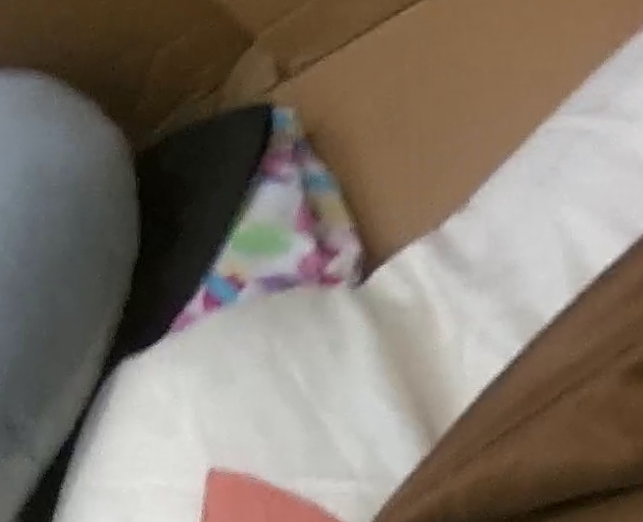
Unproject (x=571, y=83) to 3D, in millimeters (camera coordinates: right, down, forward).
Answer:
(103, -77, 285)

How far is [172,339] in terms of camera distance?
0.756 ft

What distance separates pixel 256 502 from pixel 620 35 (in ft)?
0.78

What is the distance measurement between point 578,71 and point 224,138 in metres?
0.15

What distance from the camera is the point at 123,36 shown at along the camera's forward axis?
360 millimetres

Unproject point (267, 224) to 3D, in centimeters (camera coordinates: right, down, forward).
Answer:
(-2.1, -1.4, 27.4)

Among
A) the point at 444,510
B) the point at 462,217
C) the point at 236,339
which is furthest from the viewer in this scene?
the point at 462,217

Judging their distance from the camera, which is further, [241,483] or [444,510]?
[241,483]

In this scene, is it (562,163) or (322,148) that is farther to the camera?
(322,148)

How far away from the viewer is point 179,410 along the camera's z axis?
0.690 feet

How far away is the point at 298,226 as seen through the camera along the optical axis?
27.6cm

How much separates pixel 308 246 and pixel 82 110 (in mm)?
109

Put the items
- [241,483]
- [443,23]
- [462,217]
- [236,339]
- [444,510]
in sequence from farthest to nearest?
[443,23] → [462,217] → [236,339] → [241,483] → [444,510]

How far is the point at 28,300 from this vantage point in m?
0.22

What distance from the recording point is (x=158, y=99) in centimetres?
39.6

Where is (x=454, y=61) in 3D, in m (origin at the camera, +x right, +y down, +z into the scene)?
(0.062, -0.097, 0.334)

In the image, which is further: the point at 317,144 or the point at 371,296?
the point at 317,144

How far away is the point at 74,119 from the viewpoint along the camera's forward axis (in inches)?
10.69

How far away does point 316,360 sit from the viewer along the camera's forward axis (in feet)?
0.71

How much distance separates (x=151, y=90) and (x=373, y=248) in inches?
6.65

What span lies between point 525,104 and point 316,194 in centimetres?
9.7

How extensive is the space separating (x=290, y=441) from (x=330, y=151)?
0.615ft

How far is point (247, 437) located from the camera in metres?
0.20
